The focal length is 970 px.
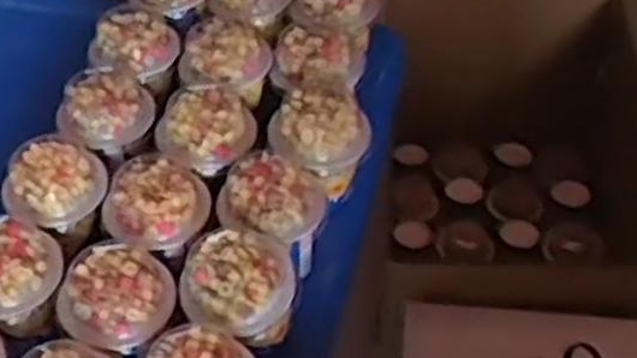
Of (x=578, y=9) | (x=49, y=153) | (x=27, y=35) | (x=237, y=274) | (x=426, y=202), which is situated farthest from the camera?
(x=426, y=202)

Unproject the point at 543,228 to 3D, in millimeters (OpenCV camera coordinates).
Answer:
(288, 64, 1269)

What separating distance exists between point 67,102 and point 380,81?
0.831 ft

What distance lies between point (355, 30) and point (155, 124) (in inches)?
6.94

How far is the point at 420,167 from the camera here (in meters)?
1.294

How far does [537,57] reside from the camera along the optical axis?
3.951ft

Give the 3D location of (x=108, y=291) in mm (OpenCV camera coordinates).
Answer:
(-121, 65, 553)

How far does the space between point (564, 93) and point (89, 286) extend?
2.711 feet

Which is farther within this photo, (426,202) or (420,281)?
(426,202)

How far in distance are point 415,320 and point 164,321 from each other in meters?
0.378

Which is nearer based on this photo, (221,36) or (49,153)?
(49,153)

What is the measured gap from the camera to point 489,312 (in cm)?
89.3

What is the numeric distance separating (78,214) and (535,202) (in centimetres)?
76.3

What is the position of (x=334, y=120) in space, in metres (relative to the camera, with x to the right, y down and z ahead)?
(0.011, -0.039, 0.647)

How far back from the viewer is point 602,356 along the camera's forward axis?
85.2cm

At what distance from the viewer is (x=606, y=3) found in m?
1.157

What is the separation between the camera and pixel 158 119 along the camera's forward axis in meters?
0.676

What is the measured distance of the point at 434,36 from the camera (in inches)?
46.87

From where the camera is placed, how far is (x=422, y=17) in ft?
3.851

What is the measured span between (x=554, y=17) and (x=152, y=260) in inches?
29.27

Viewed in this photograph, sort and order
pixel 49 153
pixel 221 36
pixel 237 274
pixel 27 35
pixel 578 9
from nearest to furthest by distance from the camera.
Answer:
pixel 237 274, pixel 49 153, pixel 221 36, pixel 27 35, pixel 578 9

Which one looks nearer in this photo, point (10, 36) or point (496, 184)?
point (10, 36)

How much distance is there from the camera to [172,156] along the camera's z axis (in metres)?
0.644
